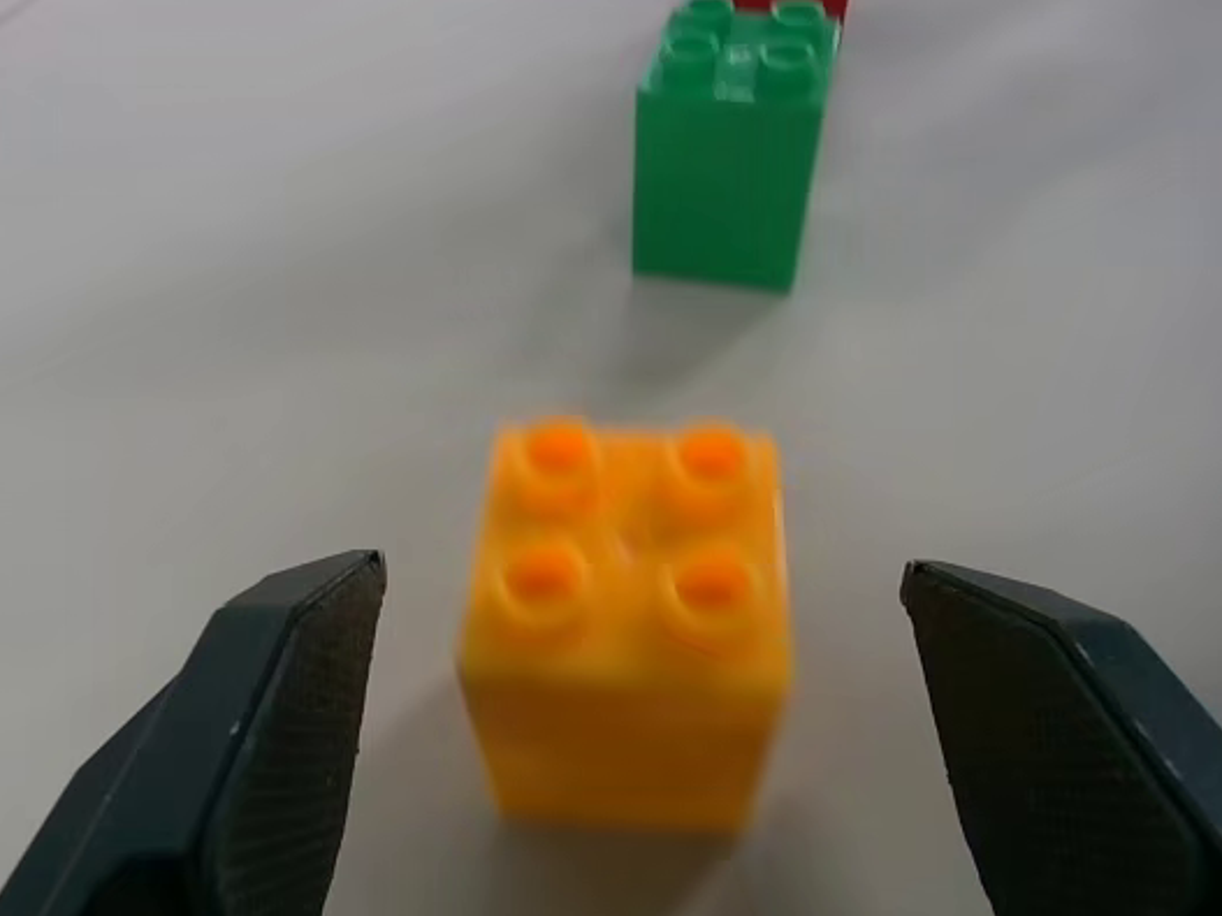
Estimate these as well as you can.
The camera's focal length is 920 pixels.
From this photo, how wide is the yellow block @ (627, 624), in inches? Approx. 1.2 in.
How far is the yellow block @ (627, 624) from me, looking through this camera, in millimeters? Approx. 85 mm.
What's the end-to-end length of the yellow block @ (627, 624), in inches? Approx. 1.8 in.
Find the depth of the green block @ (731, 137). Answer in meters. Approx. 0.148 m.
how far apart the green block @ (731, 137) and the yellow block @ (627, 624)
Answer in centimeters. Approx. 9.8 cm.
